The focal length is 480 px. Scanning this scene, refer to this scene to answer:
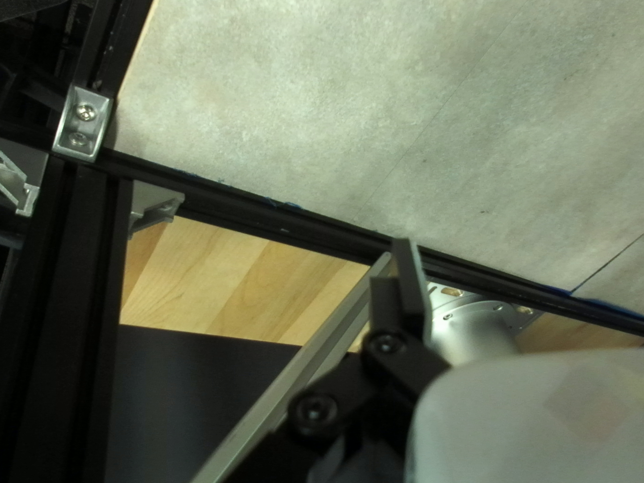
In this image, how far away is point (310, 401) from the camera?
0.316ft

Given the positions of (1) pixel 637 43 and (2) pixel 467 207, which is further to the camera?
(2) pixel 467 207

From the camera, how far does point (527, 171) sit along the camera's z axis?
35.6 centimetres

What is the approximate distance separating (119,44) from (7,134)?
0.07 m

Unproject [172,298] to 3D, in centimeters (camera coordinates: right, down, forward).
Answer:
(-11.4, 4.3, 37.2)

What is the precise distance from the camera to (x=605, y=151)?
361mm

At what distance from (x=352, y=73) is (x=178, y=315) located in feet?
0.77

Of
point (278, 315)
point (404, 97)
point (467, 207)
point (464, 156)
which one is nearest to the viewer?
point (404, 97)

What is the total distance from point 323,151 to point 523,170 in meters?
0.16

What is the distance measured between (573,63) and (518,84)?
0.126ft

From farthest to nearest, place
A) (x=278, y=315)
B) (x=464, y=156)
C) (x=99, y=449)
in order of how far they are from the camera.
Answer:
(x=278, y=315) > (x=464, y=156) > (x=99, y=449)

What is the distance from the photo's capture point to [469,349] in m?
0.45

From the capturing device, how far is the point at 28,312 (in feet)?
0.59

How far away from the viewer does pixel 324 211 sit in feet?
1.10

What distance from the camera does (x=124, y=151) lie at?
26.8cm

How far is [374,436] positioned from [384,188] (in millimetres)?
246

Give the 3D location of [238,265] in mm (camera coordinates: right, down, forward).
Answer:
(-63, 18, 364)

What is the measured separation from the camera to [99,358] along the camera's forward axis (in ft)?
0.59

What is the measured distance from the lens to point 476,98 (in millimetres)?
297

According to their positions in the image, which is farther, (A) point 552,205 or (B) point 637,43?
(A) point 552,205

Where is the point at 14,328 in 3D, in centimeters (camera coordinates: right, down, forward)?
(-10.6, 3.0, 17.1)

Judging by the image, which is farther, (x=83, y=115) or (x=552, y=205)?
(x=552, y=205)

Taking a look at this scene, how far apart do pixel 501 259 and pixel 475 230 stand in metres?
0.06
